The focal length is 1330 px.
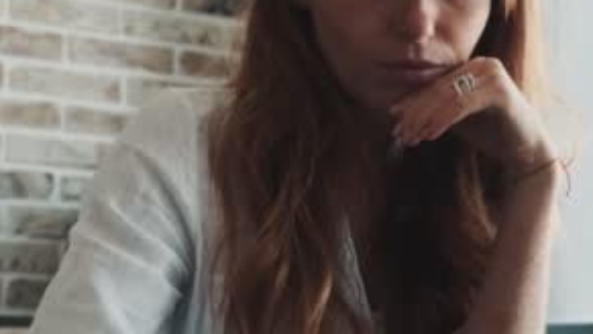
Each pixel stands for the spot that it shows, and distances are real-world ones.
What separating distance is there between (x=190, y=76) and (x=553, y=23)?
996 mm

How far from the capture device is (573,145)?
168cm

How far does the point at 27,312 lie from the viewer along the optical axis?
9.77ft

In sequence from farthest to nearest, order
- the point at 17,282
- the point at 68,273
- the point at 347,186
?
the point at 17,282 > the point at 347,186 > the point at 68,273

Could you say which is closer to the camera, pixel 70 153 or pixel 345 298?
pixel 345 298

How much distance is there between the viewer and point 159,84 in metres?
3.26

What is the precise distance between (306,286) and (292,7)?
33 centimetres

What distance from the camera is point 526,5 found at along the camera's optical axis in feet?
4.56

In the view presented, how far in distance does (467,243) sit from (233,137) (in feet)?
0.89

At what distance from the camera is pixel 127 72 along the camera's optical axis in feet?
10.5

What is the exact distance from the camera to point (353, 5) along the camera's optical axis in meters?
1.25

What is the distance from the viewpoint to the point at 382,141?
4.62 ft

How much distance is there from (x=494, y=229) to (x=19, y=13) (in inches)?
74.4

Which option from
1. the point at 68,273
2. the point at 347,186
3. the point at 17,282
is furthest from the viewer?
the point at 17,282

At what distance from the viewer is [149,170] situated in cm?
124

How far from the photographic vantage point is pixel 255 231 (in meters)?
1.26

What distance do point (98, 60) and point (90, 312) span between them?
6.94 ft

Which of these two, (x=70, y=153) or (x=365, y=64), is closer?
(x=365, y=64)

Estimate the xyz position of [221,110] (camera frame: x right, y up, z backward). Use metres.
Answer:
(-0.08, 0.06, -1.35)

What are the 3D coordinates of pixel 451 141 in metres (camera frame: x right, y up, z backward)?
(0.17, 0.03, -1.43)

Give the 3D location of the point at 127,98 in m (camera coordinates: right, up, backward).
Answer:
(-0.40, 0.16, -3.19)

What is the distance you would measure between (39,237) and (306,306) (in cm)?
188
